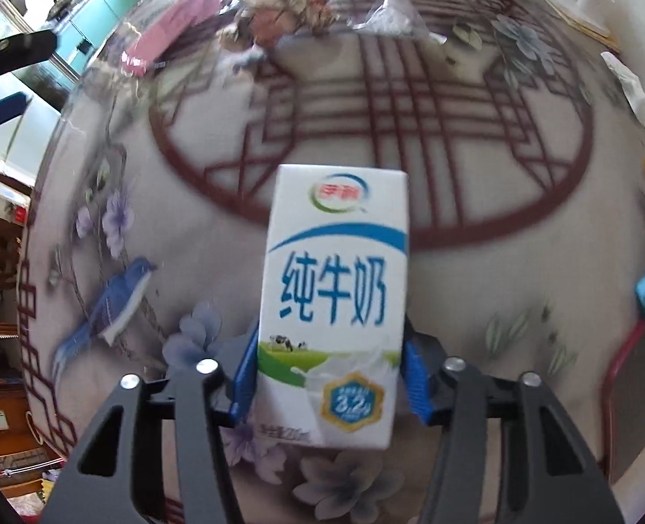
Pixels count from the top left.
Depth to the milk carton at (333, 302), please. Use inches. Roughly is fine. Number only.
4
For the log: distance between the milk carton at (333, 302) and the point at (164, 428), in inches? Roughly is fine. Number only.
6
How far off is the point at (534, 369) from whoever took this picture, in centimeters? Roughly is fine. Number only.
11
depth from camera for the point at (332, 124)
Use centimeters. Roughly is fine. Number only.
15
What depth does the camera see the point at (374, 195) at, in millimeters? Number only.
100
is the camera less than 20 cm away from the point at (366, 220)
Yep
